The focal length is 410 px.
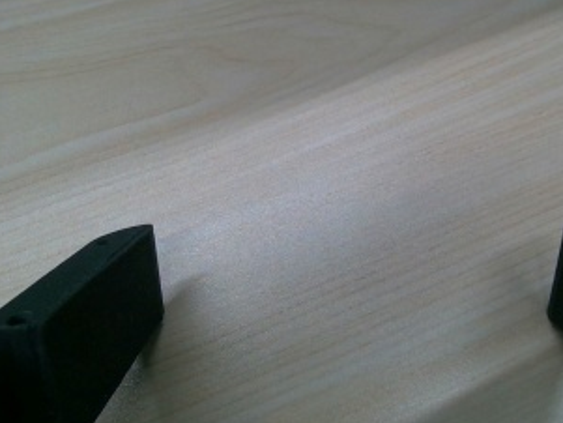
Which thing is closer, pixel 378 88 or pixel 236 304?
pixel 236 304

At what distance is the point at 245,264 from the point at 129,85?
0.095 meters

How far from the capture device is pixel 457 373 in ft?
0.383

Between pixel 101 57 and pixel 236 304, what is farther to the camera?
pixel 101 57

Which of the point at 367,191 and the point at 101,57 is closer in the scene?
the point at 367,191

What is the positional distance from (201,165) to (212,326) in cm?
5.9

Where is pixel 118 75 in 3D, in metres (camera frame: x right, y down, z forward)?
(-0.068, -0.058, 0.177)

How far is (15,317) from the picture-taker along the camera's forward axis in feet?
0.213

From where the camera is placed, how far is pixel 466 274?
0.423 ft

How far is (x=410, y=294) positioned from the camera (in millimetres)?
128

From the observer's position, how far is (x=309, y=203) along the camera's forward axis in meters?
0.144

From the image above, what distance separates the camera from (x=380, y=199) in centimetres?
14.3

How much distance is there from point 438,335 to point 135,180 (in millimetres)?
118

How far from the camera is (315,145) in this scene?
15.4cm

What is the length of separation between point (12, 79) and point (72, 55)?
0.085ft

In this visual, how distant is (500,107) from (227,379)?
0.468 feet

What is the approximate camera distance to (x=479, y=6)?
181 millimetres

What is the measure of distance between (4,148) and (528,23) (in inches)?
8.97

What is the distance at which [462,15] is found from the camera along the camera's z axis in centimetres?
17.9

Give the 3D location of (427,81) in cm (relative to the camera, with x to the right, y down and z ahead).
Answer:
(6.1, -5.4, 16.4)

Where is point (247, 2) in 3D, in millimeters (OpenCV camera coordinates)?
(-16, -99, 192)
